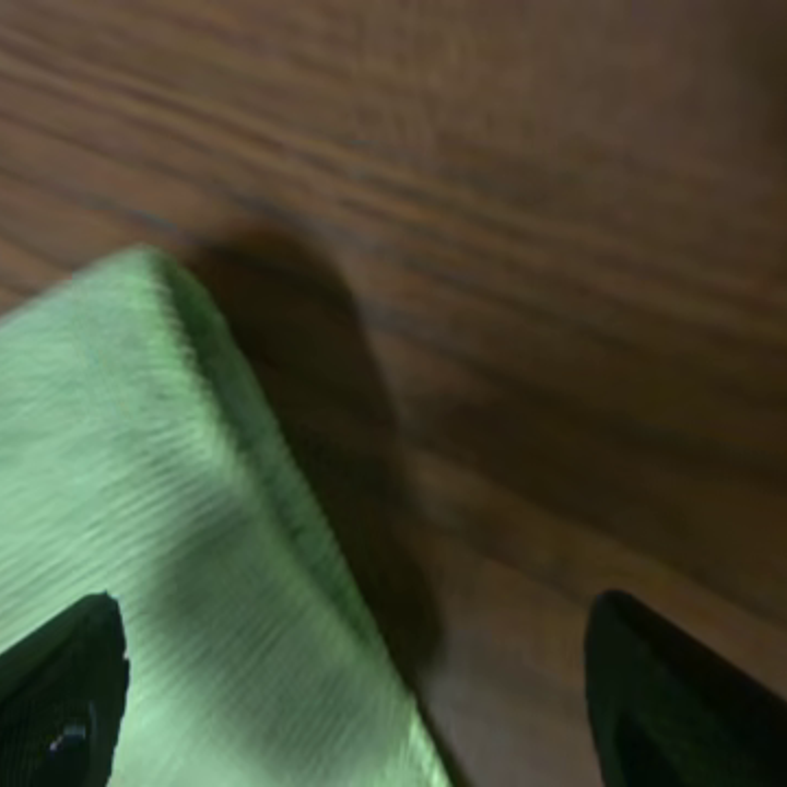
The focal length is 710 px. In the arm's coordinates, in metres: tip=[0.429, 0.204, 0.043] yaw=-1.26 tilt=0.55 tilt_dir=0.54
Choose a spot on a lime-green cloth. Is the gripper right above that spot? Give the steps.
Lime-green cloth: at (62, 468)
Where the gripper would land: (379, 589)
Offset right in the picture ≈ -0.054 m
Offset up in the picture ≈ 0.024 m
Picture right, in the arm's axes = (cos(yaw), sin(yaw)) = (cos(-1.26), sin(-1.26)) = (0.306, -0.952)
Picture up, in the arm's axes = (-sin(yaw), cos(yaw)) = (0.952, 0.306)
Move = offset right × picture right + offset up × picture up = -0.054 × (0.306, -0.952) + 0.024 × (0.952, 0.306) = (0.006, 0.059) m
Goal = tip + move = (0.429, 0.204) + (0.006, 0.059) = (0.435, 0.263) m
Length of the move = √(0.006² + 0.059²) = 0.059 m
Lined up (within 0.02 m)? 0.059 ≥ 0.02, so no
